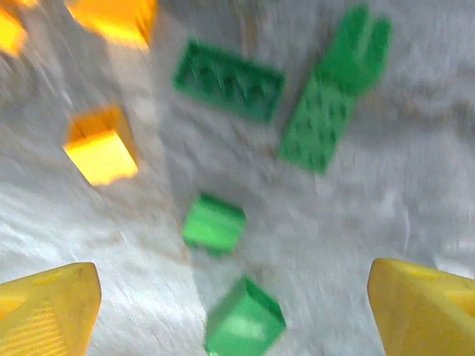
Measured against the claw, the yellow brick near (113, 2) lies left.
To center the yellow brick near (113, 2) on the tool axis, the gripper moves 0.067 meters to the left and 0.068 meters up.
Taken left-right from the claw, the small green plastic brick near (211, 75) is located 0.012 meters to the left.
